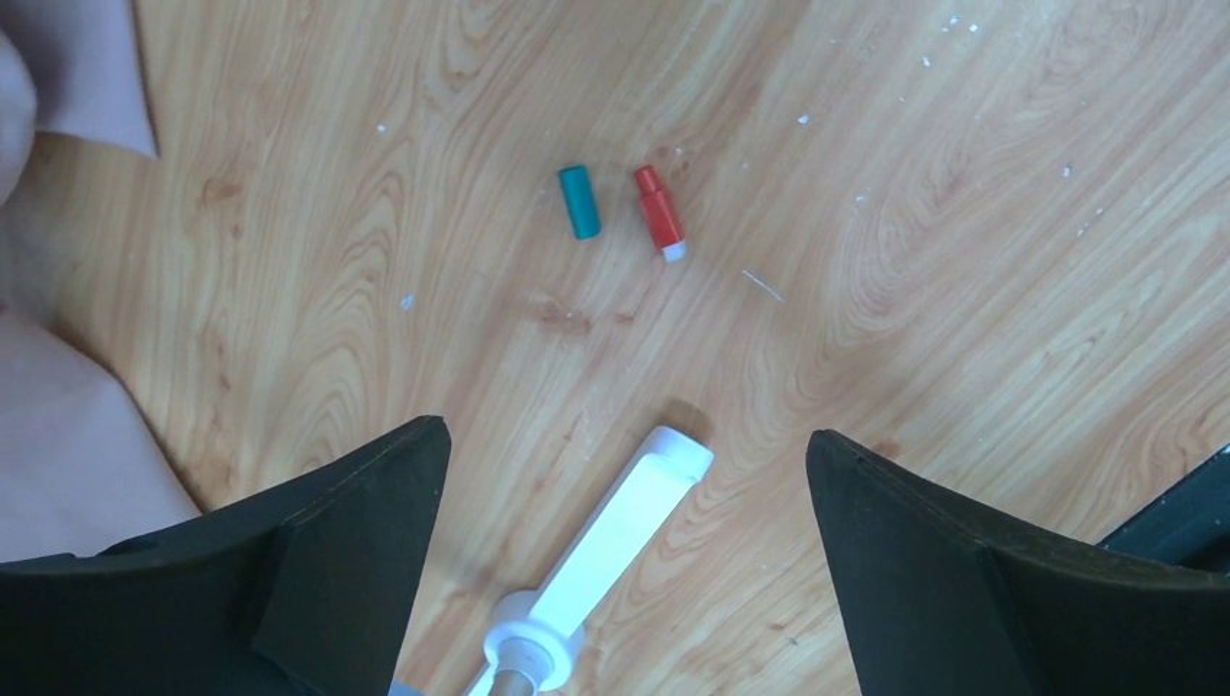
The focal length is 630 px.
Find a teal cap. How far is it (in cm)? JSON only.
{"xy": [575, 177], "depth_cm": 26.6}
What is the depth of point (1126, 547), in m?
0.302
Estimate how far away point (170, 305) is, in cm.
34.2
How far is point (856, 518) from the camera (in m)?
0.114
